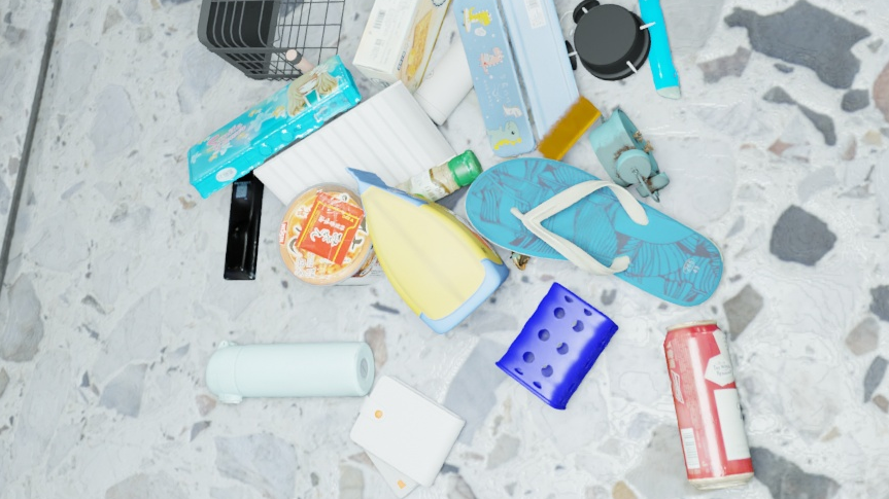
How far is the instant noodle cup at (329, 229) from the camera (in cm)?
114.4
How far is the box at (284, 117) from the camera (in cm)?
118.4
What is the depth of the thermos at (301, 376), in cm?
115.9
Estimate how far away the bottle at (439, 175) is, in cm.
116.9
